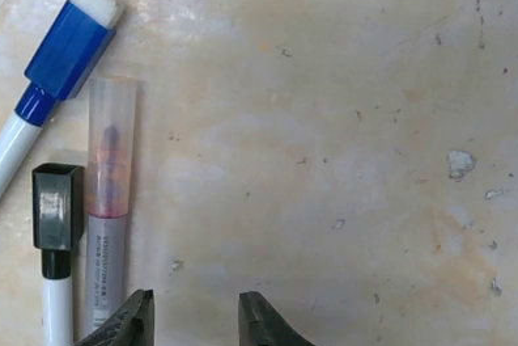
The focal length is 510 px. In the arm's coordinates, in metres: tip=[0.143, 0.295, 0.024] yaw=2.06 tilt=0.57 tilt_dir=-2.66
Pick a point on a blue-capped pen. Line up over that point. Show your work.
Blue-capped pen: pixel (81, 33)
Spot straight below the gripper: (198, 277)
Gap right in the picture ≈ -0.030 m
Gap up in the picture ≈ 0.073 m
Picture right, in the arm's axes = (cos(yaw), sin(yaw)) = (cos(2.06), sin(2.06)) = (-0.470, 0.883)
Picture up, in the arm's axes = (-sin(yaw), cos(yaw)) = (-0.883, -0.470)
Move = gap right · picture right + gap up · picture up = -0.030 · (-0.470, 0.883) + 0.073 · (-0.883, -0.470) = (-0.050, -0.061) m
Goal = tip + move = (0.143, 0.295) + (-0.050, -0.061) = (0.093, 0.234) m
Distance to move = √((-0.050)² + (-0.061)²) = 0.079 m
Already lined up (within 0.02 m)? 0.079 ≥ 0.02, so no
